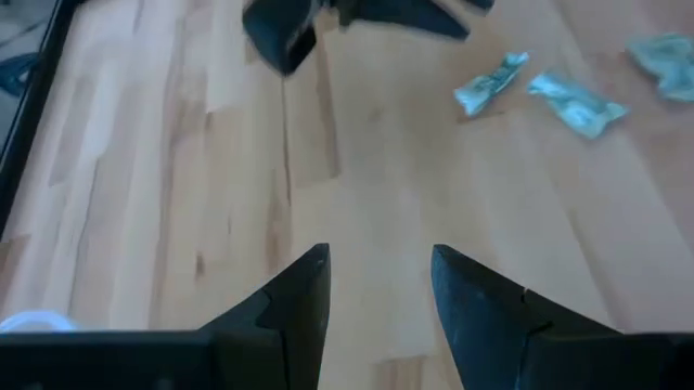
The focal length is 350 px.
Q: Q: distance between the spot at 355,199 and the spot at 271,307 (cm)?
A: ~18.7 cm.
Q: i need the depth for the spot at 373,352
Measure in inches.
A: ~8.2 in.
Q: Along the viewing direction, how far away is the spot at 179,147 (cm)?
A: ~34.0 cm.
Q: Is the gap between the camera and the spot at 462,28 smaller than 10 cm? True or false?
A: False.
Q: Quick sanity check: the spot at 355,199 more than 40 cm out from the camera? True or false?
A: False.
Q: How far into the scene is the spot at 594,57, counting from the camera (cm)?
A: ~22.8 cm.
